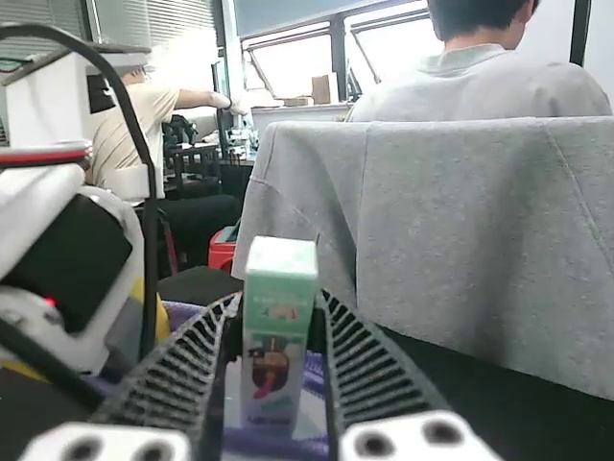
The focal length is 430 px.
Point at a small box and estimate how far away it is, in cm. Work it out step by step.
Pixel: (271, 326)
Edges: (243, 333), (306, 340)
Apparent span = √((306 - 243)² + (340 - 333)²) = 63 px
Physical span ≈ 1.7 cm
Depth = focal length · physical span / apparent span = 430 · 1.7 / 63 = 11.6 cm
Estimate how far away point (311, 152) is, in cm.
55.7
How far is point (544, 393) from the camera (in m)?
0.380
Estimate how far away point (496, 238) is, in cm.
43.4
